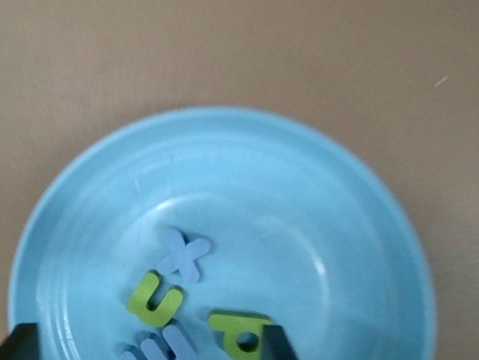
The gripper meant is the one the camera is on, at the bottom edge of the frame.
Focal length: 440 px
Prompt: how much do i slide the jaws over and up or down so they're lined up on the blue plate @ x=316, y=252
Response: 8.0 cm to the right, 2.5 cm up.

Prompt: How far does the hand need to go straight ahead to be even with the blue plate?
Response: 5.8 cm.

